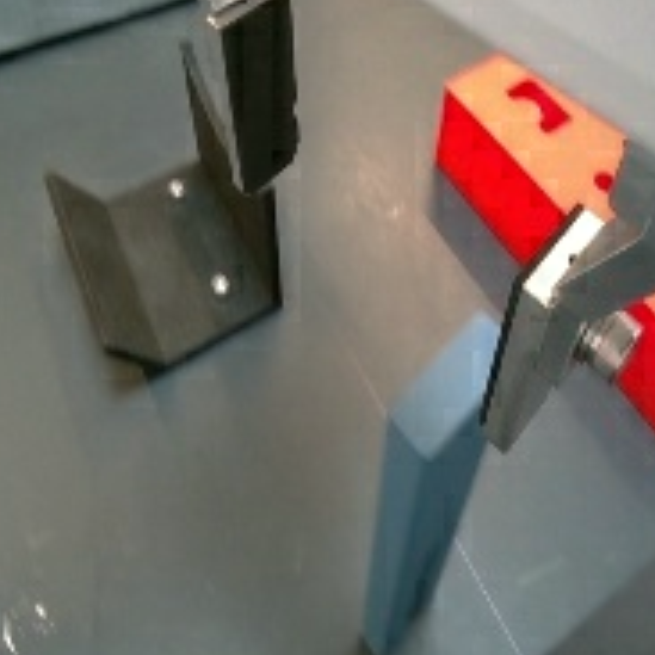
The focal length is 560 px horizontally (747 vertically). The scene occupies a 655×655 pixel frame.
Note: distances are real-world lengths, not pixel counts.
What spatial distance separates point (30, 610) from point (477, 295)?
11.30 inches

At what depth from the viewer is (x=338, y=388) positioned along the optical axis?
32.9cm

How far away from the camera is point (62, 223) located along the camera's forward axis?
341mm

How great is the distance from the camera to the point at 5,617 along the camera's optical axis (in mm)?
266

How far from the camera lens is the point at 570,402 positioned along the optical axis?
32.5 centimetres

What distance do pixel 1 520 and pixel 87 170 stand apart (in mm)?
207

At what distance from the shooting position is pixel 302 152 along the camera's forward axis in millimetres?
430

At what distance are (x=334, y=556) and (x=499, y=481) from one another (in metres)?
0.096

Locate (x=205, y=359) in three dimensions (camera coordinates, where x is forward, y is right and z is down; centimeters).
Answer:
(33.9, -7.3, 1.5)

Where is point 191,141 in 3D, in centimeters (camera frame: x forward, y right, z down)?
(43.5, -10.3, -10.5)

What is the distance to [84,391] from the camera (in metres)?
0.328

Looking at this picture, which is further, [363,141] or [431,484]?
[363,141]

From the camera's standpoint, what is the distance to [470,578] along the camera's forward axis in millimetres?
275

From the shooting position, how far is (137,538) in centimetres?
28.5

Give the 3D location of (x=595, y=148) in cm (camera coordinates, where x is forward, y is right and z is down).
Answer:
(35.6, 17.2, -8.6)

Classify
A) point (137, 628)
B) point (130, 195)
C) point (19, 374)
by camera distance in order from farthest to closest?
point (130, 195) → point (19, 374) → point (137, 628)

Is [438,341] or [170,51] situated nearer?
[438,341]

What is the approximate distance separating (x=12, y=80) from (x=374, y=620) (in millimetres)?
437

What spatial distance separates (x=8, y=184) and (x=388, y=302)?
279mm

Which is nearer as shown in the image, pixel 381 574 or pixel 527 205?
pixel 381 574

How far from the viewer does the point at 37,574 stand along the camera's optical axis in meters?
0.276

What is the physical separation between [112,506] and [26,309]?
126 mm

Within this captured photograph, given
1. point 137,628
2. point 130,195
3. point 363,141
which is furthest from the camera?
point 363,141
